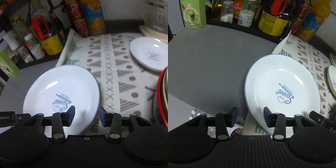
[request] I'd like to know which is nearer the camera: the spot at pixel column 318, row 19 or the green box @ column 193, row 14.
[1] the green box @ column 193, row 14 [2] the spot at pixel column 318, row 19
[reply] [1] the green box @ column 193, row 14
[request] How far does the camera sit from the patterned cloth @ column 310, row 54?
[1] 58.8 cm [2] 34.8 cm [3] 20.7 cm
[reply] [2] 34.8 cm
[request] which is deeper the spot at pixel column 291, row 10 or the spot at pixel column 181, row 96
[1] the spot at pixel column 181, row 96 [2] the spot at pixel column 291, row 10
[reply] [2] the spot at pixel column 291, row 10
[request] i need the depth for the spot at pixel column 288, row 20
[1] 11.8 cm [2] 101.9 cm [3] 24.2 cm [4] 49.6 cm
[reply] [3] 24.2 cm
[request] distance camera the spot at pixel column 231, row 89
[1] 10.5 cm [2] 21.7 cm [3] 44.7 cm
[reply] [2] 21.7 cm
[request] What's the distance from my viewpoint to the spot at pixel column 200, row 16?
[1] 15.6 cm [2] 23.4 cm
[reply] [2] 23.4 cm
[request] Given 12 cm, is the grey counter @ column 200, row 62 nearer the camera than that?
[1] Yes [2] No
[reply] [2] No
[request] Compute the depth of the spot at pixel column 215, row 54 in camera coordinates.
[1] 24.7 cm [2] 77.2 cm [3] 43.7 cm
[reply] [1] 24.7 cm
